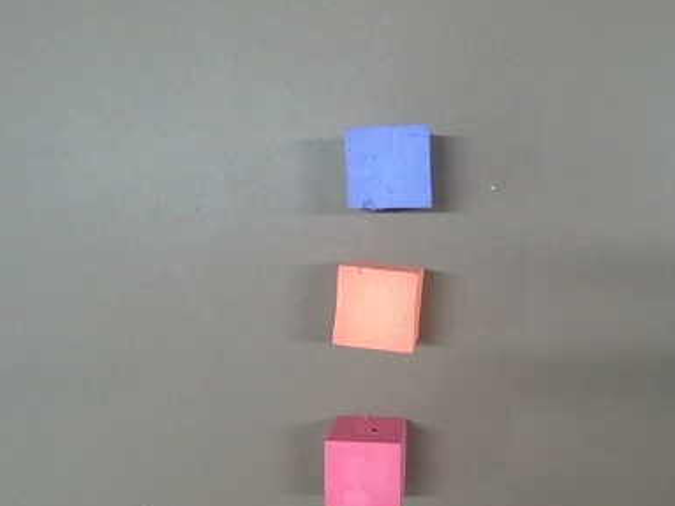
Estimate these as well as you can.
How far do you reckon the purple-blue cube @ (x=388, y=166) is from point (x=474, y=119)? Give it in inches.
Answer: 3.8 in
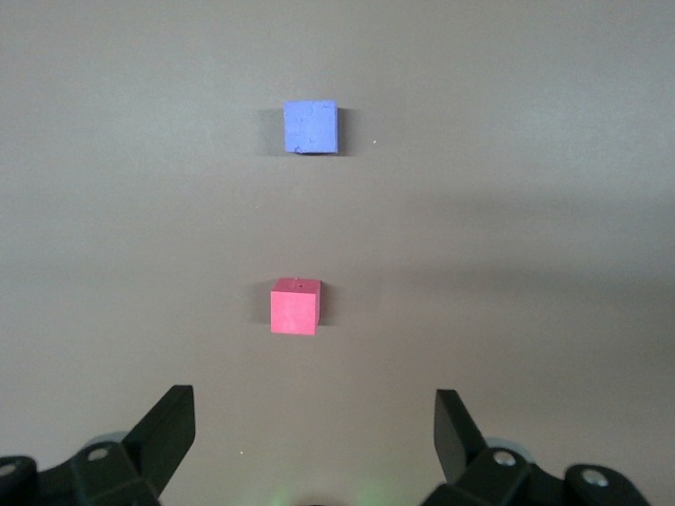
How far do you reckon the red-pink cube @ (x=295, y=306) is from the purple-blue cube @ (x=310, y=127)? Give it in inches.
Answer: 9.0 in
